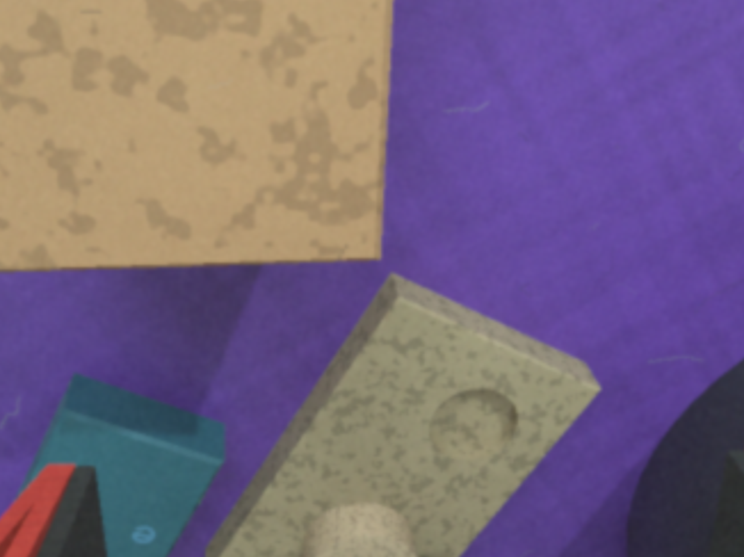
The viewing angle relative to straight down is 31°.
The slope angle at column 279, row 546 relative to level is 0°.
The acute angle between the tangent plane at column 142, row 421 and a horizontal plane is 89°.
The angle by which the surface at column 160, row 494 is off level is 0°.
